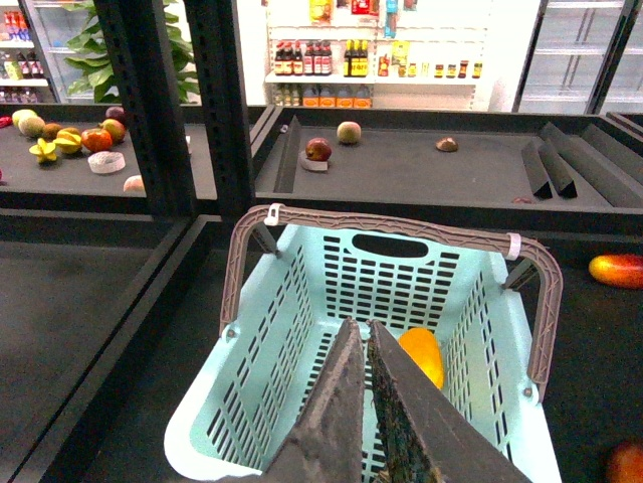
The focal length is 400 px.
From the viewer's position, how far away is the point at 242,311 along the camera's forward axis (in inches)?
15.62

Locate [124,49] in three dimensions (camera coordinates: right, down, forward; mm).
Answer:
(-329, -328, 663)

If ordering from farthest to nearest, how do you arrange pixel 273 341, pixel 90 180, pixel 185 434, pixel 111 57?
pixel 90 180 > pixel 111 57 > pixel 273 341 > pixel 185 434

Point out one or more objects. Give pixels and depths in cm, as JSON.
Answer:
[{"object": "lemon", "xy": [424, 353], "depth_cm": 53.1}, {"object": "basket", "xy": [300, 302], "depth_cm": 57.4}]

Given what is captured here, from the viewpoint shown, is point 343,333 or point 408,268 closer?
point 343,333

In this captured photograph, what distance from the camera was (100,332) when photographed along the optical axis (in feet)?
1.858

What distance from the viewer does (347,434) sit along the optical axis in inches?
2.45

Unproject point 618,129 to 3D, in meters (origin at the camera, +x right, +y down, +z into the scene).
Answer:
(0.966, -0.381, 1.290)

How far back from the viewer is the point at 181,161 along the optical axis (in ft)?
2.604

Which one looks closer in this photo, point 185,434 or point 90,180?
point 185,434

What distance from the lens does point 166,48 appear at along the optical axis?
2.305 ft

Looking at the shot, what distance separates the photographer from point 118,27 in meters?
0.645

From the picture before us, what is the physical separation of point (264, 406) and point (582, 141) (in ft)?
4.849

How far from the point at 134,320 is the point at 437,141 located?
46.85 inches

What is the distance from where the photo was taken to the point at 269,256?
477mm

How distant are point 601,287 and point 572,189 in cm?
39.0

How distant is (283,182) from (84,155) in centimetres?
73.2

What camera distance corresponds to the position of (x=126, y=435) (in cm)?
50.6
